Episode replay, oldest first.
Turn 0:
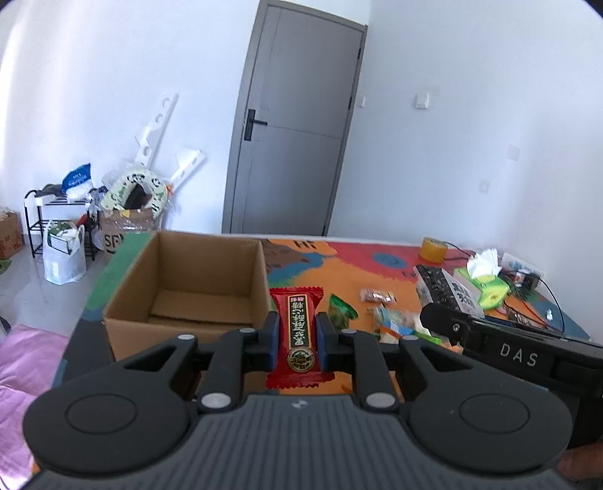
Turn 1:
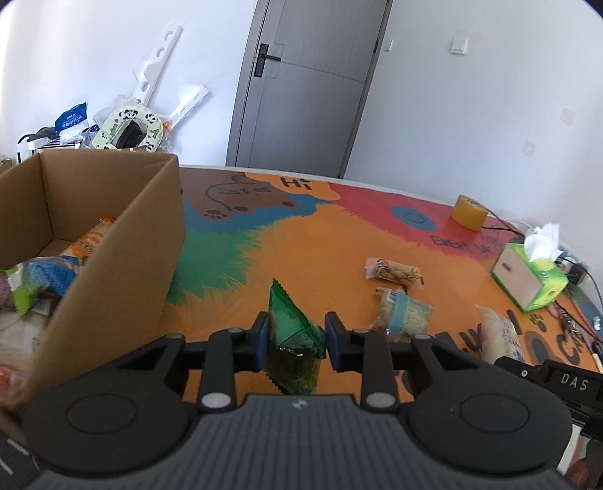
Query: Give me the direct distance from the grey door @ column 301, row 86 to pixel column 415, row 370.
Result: 1.80 metres
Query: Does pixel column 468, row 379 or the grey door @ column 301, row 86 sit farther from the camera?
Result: The grey door @ column 301, row 86
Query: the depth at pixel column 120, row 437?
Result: 0.04 metres
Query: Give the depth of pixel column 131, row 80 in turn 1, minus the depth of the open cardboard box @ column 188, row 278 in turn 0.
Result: 0.84 metres
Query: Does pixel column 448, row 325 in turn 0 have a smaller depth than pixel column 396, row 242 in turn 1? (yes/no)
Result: Yes
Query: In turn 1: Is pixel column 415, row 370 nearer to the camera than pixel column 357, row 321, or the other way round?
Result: Pixel column 415, row 370
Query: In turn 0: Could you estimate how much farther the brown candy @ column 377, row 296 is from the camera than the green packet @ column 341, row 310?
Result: 0.10 metres
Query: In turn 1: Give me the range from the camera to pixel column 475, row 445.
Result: 0.04 metres
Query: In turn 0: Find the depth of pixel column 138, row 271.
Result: 0.27 metres
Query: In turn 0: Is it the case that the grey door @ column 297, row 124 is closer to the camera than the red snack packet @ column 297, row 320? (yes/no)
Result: No
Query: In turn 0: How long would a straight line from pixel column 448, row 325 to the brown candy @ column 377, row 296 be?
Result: 0.32 metres
